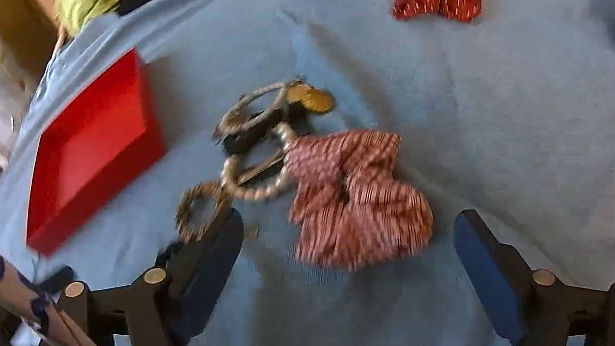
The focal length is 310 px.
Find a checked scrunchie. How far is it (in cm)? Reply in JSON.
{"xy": [356, 201], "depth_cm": 17.1}
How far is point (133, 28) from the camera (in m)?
0.506
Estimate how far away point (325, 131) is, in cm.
25.2
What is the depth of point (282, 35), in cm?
35.7
